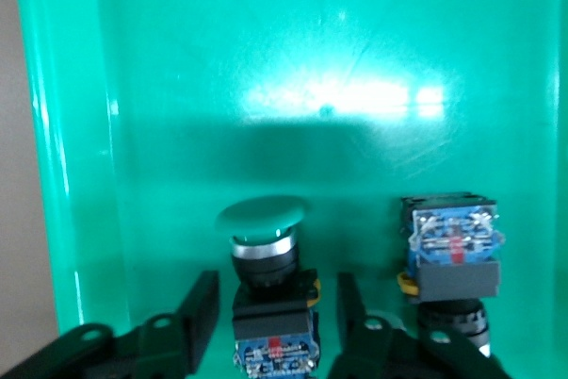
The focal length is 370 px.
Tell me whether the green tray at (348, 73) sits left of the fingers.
nope
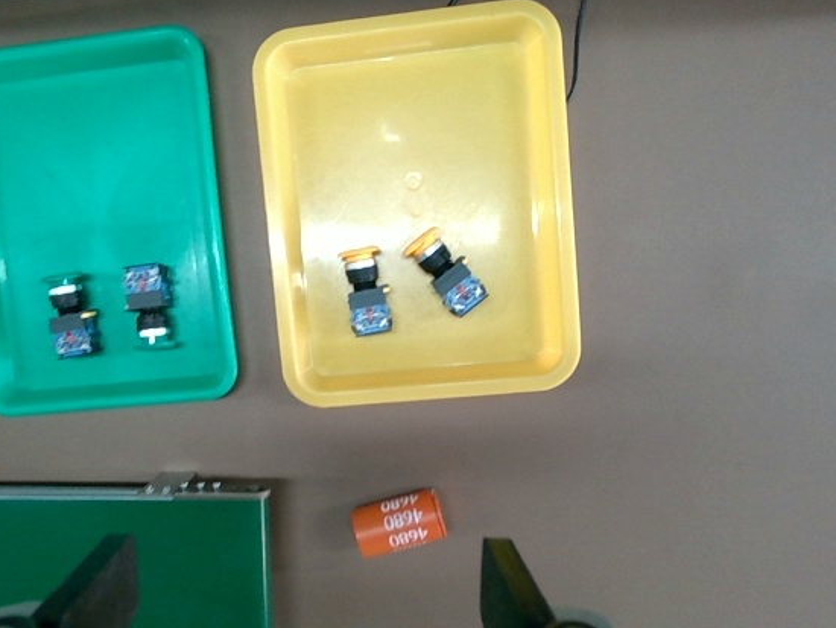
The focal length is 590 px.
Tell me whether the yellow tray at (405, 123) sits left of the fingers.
nope
